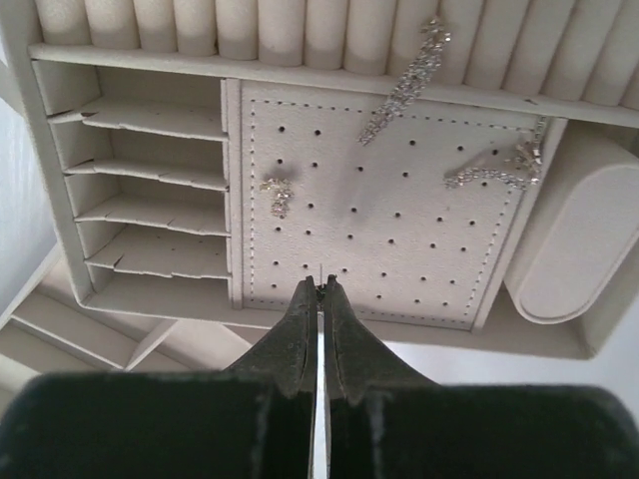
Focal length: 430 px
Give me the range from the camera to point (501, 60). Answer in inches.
About 5.3 in
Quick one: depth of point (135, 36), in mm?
About 139 mm
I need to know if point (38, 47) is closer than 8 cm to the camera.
Nope
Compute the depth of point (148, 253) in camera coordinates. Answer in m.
About 0.188 m
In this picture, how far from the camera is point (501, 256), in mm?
About 166 mm
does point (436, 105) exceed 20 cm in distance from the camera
Nope
